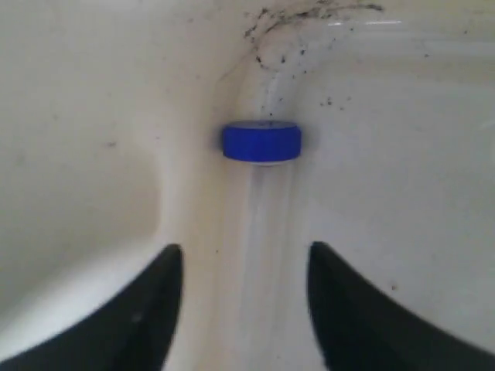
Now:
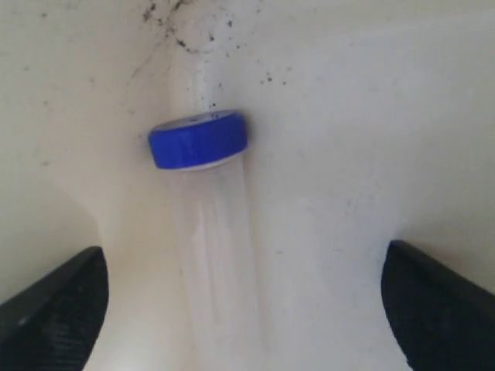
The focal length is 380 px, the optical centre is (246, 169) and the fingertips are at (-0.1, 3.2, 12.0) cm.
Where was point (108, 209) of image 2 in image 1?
[178, 188]
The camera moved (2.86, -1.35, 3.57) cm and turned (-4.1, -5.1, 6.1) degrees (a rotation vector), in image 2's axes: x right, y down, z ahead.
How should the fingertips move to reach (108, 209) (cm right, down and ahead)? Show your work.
Same point in image 1: (178, 188)
Lens distortion: small
Without the rotation = (178, 188) rotated by (4.1, 5.1, -6.1) degrees = (213, 166)
Shift in x = 213 - 108 = 105 px
Pixels from centre = 213 - 246 = -33 px
Depth = (focal length * move right - pixels from centre * move ahead) / shift = (380 * 2.86 - (-33) * 3.57) / 105 = (1086.8 - (-117.81)) / 105 = 1204.61 / 105 = 11.5 cm
Right of the camera = (x - centre x) * depth / focal length = (108 - 246) * 11.5 / 380 = -4.2 cm
Down from the camera = (y - centre y) * depth / focal length = (209 - 169) * 11.5 / 380 = 1.2 cm
From the fingertips = (right, down, depth) - fingertips = (-4.2, 1.2, 11.5) - (-0.1, 3.2, 12.0) = (-4.1, -2.0, -0.5) cm
Would the fingertips close on that exact spot? no
